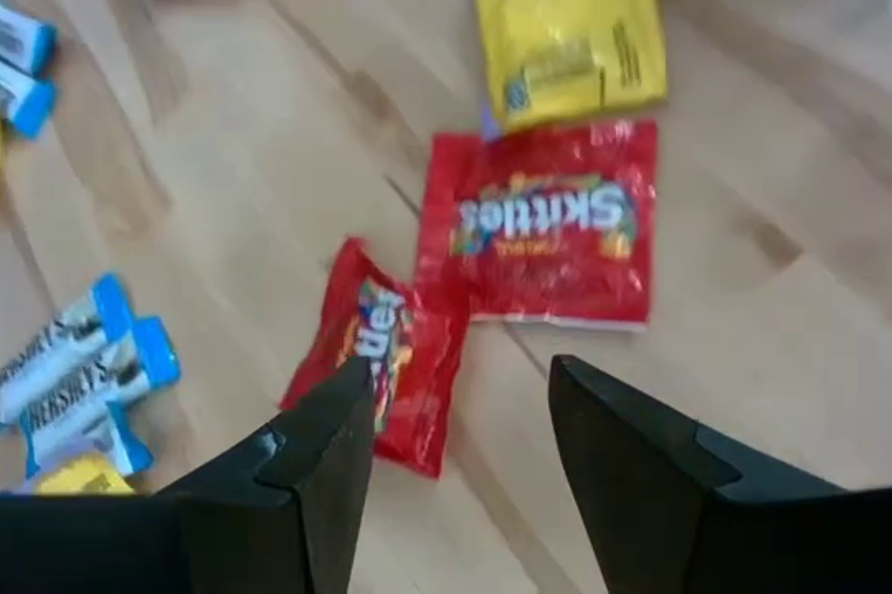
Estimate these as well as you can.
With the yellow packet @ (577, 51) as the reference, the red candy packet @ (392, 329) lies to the left in the picture.
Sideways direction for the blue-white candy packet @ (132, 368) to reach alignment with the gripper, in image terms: right.
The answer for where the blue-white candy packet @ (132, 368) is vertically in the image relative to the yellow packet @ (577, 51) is down.
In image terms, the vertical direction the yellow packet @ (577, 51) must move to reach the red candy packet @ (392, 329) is down.
